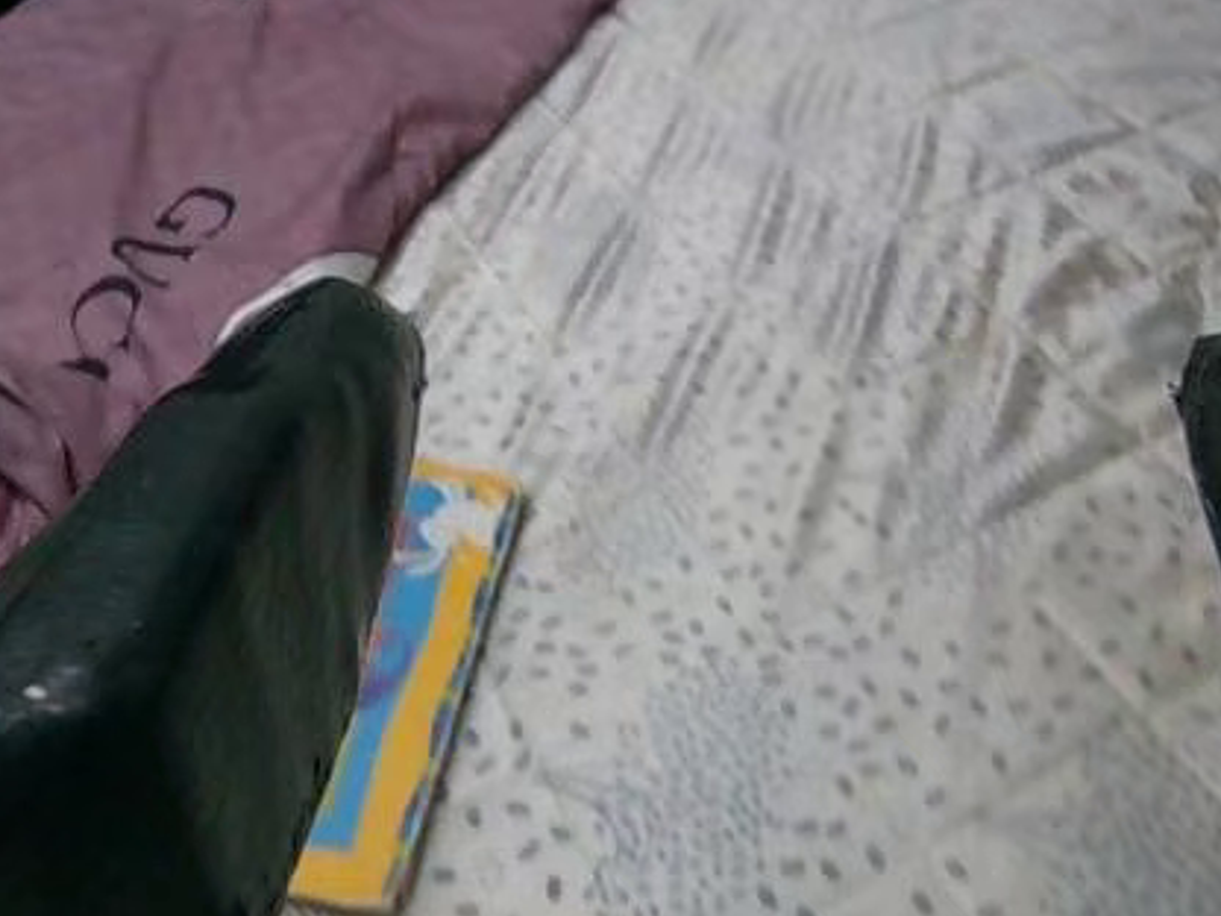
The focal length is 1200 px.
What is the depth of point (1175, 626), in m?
0.47
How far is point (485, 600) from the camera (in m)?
0.49
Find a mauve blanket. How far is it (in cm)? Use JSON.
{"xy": [230, 107], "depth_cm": 74.3}
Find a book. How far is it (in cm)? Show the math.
Position in the image: (459, 524)
Endpoints: (345, 908), (473, 471)
Size in pixels = √((473 - 345)² + (908 - 471)²) = 455 px
Real size ≈ 18.4 cm
Depth = focal length · real size / size in pixels = 1200 · 18.4 / 455 = 48.5 cm
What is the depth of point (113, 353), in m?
0.57
